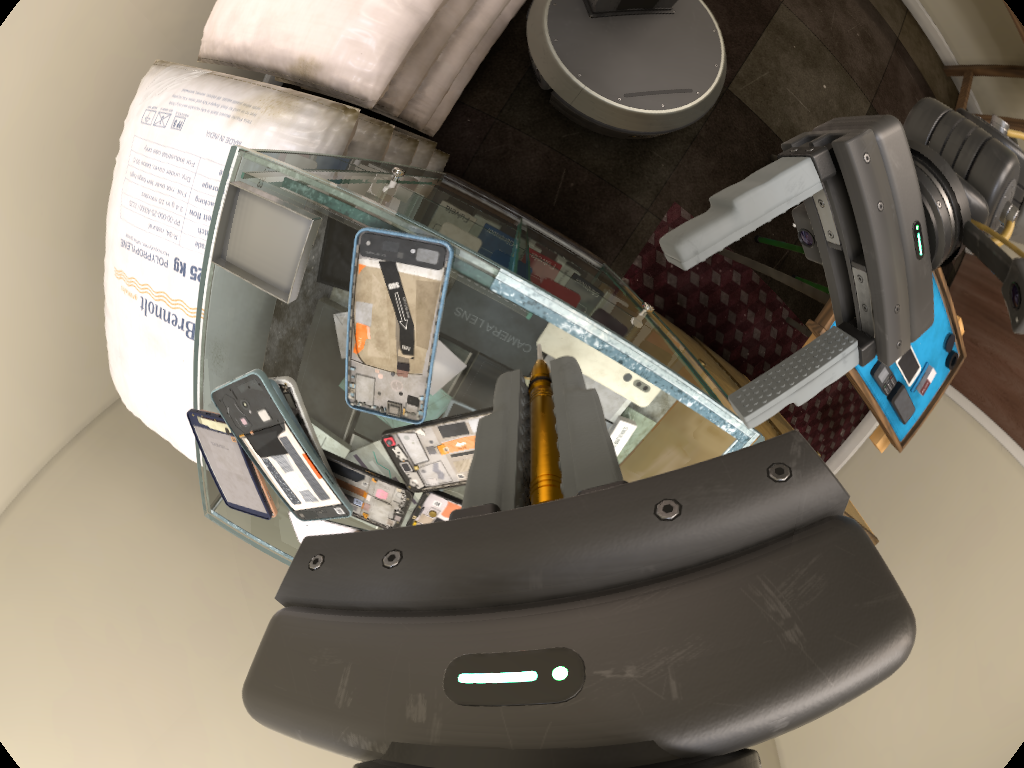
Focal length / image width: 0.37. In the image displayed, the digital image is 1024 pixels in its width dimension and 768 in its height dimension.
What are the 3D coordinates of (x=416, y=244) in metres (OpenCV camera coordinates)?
(-0.064, -0.094, 0.235)

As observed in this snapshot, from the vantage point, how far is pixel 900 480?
3.516 feet

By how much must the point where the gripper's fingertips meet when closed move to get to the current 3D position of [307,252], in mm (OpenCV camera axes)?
(-163, -97, 85)

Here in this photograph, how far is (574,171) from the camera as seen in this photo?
1.012 m

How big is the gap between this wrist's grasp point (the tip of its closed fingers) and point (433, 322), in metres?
0.140

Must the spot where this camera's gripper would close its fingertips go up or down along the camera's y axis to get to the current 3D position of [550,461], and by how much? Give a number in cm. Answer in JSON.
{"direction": "down", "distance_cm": 2.1}

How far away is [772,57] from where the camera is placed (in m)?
0.718

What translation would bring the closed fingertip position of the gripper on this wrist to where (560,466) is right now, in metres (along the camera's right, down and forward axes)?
(0.000, 0.021, -0.058)

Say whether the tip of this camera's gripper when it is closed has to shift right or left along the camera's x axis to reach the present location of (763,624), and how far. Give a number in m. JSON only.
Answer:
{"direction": "right", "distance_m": 0.018}

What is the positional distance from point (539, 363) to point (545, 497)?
0.078m

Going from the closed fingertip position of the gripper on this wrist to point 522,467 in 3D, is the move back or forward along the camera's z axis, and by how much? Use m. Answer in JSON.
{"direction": "back", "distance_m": 0.051}

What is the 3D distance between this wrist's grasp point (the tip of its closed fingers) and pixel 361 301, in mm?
174

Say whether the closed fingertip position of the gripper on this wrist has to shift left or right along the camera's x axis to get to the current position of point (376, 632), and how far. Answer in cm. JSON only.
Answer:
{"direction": "left", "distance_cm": 3.4}

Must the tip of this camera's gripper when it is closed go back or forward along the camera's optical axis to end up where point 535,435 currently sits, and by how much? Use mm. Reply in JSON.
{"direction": "back", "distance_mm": 36}

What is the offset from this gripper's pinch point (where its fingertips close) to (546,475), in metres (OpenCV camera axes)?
(-0.003, 0.024, -0.053)

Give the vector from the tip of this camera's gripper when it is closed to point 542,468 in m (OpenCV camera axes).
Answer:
(-0.004, 0.023, -0.051)

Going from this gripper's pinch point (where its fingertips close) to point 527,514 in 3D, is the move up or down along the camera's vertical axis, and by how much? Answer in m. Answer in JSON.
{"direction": "down", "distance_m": 0.023}

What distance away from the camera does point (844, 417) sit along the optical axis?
1408mm
